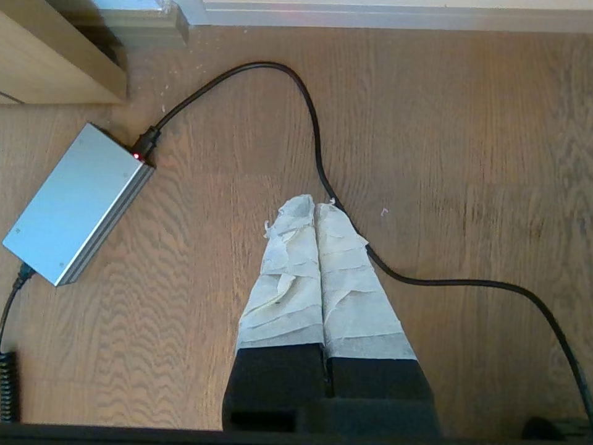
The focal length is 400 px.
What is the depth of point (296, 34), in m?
0.58
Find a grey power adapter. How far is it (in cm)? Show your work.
Location: (100, 175)
Opposite edges: (33, 268), (121, 145)
Apparent span = √((121 − 33)² + (268 − 145)²) = 151 px
Real span ≈ 20.5 cm
Depth = focal length × real span / apparent span = 400 × 20.5 / 151 = 54.3 cm
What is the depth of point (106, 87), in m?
0.51
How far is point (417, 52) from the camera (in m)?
0.57
